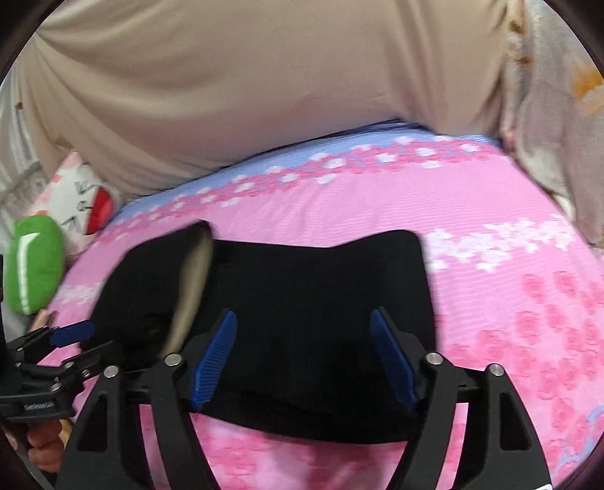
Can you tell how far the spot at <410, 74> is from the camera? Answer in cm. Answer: around 35.4 cm
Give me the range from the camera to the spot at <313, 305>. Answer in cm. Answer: around 20.1 cm
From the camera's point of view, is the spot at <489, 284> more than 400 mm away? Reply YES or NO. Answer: NO
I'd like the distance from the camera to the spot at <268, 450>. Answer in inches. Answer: around 4.8 in
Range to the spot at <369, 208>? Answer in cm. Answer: around 30.9 cm
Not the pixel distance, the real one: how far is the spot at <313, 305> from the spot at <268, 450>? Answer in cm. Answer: around 12.9 cm
